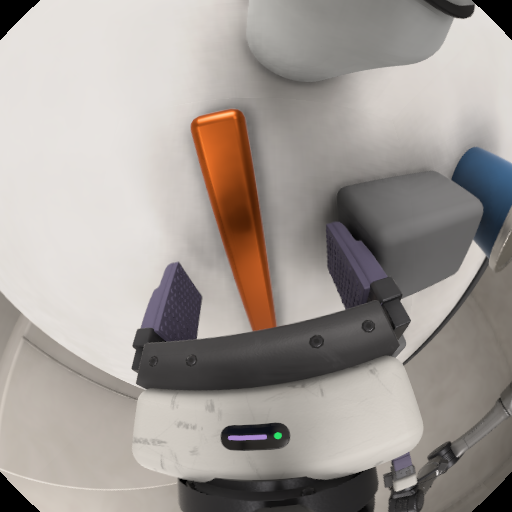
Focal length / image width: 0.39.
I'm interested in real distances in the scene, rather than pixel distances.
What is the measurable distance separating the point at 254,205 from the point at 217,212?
0.02 meters

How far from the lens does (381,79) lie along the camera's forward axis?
0.07m

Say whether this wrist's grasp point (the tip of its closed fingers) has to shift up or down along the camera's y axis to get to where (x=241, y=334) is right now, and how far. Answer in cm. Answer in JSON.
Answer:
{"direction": "down", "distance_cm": 2.1}

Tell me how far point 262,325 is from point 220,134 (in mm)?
171

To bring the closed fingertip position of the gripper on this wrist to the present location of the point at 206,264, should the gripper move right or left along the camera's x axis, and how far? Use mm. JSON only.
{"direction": "left", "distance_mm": 40}

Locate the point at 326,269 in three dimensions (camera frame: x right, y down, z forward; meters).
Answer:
(0.063, 0.012, 0.173)

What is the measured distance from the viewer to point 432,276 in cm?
10.1

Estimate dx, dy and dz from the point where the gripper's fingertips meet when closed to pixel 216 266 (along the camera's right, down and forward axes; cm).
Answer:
(-3.2, 0.3, 3.0)

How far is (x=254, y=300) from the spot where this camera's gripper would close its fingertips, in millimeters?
46

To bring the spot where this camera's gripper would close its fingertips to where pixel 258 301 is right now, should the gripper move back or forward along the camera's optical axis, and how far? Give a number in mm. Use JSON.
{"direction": "forward", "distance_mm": 35}

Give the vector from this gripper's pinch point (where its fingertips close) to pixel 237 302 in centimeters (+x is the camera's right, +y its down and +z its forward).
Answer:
(-1.9, 4.0, 6.4)

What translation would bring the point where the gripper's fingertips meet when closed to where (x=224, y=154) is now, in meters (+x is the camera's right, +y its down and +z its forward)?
(-0.016, -0.055, -0.042)

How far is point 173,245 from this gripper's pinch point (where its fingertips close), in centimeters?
6.6

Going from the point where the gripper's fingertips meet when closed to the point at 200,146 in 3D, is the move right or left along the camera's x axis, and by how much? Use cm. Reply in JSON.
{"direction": "left", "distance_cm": 2.7}

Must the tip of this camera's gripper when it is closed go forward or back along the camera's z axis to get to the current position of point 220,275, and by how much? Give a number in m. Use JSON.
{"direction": "forward", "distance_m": 0.038}

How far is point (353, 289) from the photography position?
88 mm

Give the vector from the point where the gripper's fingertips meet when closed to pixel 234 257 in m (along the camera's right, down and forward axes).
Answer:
(-0.015, -0.005, 0.002)

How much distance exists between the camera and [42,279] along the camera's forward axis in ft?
0.52

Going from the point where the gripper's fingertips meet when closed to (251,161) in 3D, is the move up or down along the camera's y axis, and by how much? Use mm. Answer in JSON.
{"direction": "up", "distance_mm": 54}

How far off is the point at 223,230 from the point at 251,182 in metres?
0.03
